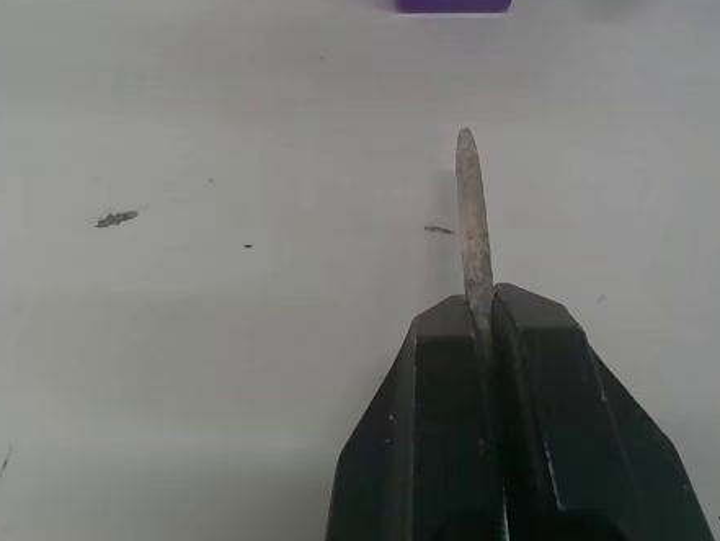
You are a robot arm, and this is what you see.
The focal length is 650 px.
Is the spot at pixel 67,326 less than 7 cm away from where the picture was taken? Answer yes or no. No
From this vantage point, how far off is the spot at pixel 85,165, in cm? 13.2 cm
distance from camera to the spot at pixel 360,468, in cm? 6.7 cm
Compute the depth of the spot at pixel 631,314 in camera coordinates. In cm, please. 11.4 cm
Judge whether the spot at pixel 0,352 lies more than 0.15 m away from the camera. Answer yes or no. No
